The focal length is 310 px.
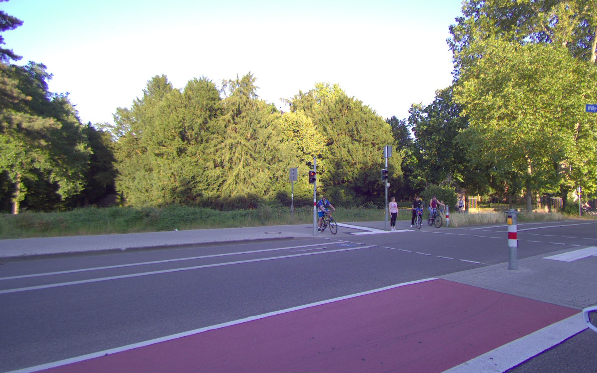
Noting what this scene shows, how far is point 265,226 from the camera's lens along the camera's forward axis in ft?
51.7

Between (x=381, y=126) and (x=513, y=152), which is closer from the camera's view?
(x=513, y=152)

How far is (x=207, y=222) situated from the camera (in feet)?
52.9

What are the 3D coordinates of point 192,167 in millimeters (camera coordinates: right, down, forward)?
(-11927, -2269, 33830)

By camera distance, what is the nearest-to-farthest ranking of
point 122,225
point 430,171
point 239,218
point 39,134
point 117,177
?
point 122,225 → point 239,218 → point 39,134 → point 117,177 → point 430,171

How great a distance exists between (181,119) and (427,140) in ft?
112

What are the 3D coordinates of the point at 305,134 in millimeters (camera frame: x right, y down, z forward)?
(566, -6598, 38853)

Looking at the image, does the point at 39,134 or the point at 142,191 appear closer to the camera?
the point at 39,134

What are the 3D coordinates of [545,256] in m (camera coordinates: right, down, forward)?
(6.19, 1.65, 7.74)

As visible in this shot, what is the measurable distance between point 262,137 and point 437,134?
3169 centimetres

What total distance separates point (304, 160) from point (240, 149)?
8.26m

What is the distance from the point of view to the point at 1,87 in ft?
83.3

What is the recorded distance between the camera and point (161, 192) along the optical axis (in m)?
30.9

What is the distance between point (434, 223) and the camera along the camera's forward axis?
18.0 meters

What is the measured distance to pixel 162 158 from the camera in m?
31.4

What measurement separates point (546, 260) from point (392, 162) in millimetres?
32671

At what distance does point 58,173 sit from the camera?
34.5 meters

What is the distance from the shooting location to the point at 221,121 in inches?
1370

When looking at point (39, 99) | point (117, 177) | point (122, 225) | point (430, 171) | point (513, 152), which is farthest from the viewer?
point (430, 171)

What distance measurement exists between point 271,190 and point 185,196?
38.5ft

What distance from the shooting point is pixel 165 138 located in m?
32.1

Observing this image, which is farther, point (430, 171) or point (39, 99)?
point (430, 171)

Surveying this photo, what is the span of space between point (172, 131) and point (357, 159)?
70.2 ft
